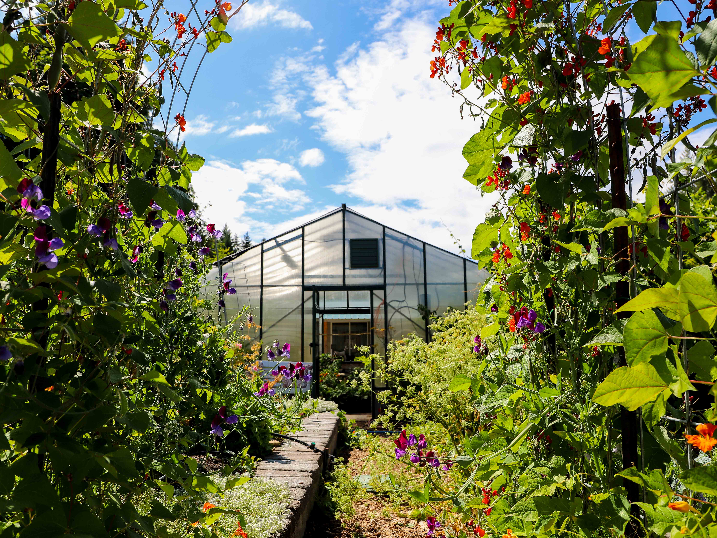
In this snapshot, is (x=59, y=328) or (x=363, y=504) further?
(x=363, y=504)

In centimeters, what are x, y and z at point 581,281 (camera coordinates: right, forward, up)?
(45, 90, -2)

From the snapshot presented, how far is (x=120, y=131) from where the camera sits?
2.99 feet

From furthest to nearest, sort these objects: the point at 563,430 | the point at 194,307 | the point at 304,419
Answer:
the point at 304,419 > the point at 194,307 > the point at 563,430

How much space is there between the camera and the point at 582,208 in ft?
3.74

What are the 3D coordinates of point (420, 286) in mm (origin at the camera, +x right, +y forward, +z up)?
(1035, 7433, -284)

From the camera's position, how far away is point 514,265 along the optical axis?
102 cm

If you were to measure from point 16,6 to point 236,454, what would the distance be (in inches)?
91.8

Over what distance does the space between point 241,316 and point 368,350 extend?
1.15m

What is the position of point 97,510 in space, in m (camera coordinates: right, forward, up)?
(-0.47, 0.82, -0.44)

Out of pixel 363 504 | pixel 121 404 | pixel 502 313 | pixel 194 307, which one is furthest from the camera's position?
pixel 363 504

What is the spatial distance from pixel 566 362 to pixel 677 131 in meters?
0.54

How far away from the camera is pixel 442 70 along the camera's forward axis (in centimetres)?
128

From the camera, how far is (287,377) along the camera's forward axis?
2345 millimetres

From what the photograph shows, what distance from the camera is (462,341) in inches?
117

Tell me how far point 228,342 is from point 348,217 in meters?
5.20

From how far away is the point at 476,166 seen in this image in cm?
117

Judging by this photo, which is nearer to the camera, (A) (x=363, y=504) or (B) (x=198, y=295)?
(B) (x=198, y=295)

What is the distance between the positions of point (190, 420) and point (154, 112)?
5.36 feet

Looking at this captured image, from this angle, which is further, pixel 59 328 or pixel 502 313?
pixel 502 313

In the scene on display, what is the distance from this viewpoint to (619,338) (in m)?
0.72

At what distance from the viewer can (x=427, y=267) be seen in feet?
24.6

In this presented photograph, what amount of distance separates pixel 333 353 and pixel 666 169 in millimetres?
7415
